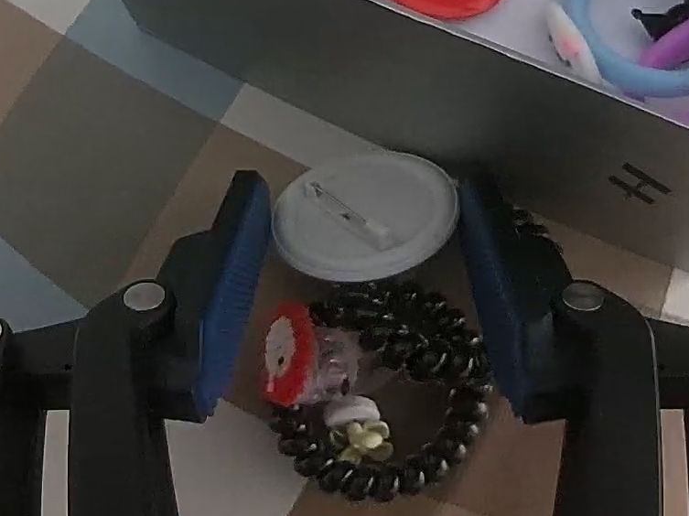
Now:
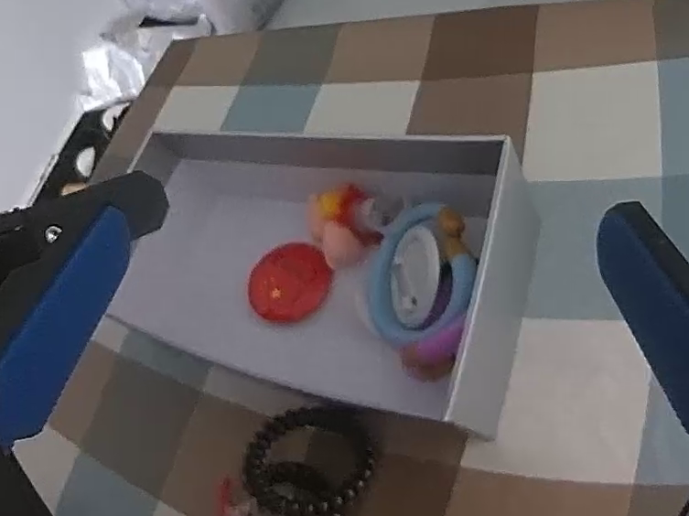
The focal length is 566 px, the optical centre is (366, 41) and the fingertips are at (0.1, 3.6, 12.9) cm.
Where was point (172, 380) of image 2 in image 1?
[167, 95]
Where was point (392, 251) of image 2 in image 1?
out of view
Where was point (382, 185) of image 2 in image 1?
out of view
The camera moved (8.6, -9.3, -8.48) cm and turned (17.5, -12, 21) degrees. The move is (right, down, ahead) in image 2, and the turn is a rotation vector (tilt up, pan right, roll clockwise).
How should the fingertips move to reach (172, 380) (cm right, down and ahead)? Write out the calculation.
In image 1: (167, 95)
Lens distortion: too large to triangulate
Depth ≈ 23.0 cm
Right of the camera ≈ -9.6 cm
Down from the camera ≈ 16.6 cm
From the fingertips = (right, down, depth) - fingertips = (-9.6, 16.6, 23.0) - (0.1, 3.6, 12.9) = (-9.7, 13.0, 10.1) cm
Between the fingers? no
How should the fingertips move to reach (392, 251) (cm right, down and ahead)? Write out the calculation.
In image 1: out of view, so can't triangulate
Depth ≈ 22.6 cm
Right of the camera ≈ 1.1 cm
Down from the camera ≈ 8.8 cm
From the fingertips = (right, down, depth) - fingertips = (1.1, 8.8, 22.6) - (0.1, 3.6, 12.9) = (1.0, 5.2, 9.7) cm
Between the fingers? no
